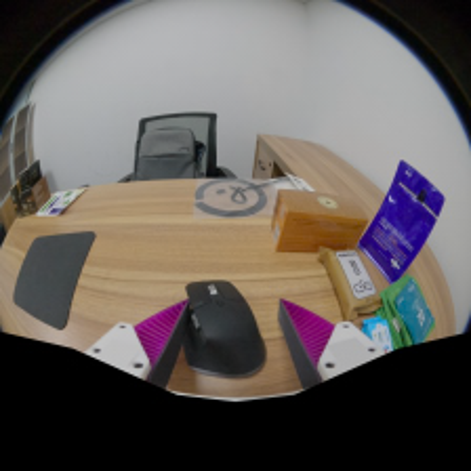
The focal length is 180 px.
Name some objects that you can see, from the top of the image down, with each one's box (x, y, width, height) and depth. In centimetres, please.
- black office chair: [120, 111, 116, 72], 73.1 cm
- gray backpack: [135, 128, 63, 53], 73.3 cm
- transparent plastic sheet: [193, 177, 103, 42], 38.8 cm
- wooden box: [271, 189, 97, 63], 24.7 cm
- brown paper package: [320, 246, 63, 76], 18.0 cm
- black computer mouse: [183, 280, 82, 96], 13.7 cm

